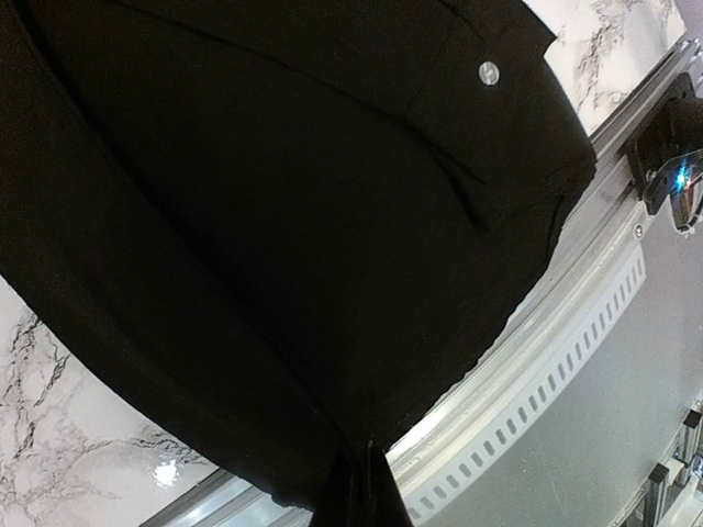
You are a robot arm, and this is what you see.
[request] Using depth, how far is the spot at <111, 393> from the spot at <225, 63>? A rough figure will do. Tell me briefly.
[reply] Roughly 14 cm in a straight line.
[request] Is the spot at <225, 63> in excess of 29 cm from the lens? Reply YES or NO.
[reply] NO
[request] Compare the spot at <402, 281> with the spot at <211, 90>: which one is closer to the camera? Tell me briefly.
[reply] the spot at <211, 90>
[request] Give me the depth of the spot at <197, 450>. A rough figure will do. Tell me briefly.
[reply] 14 cm from the camera.
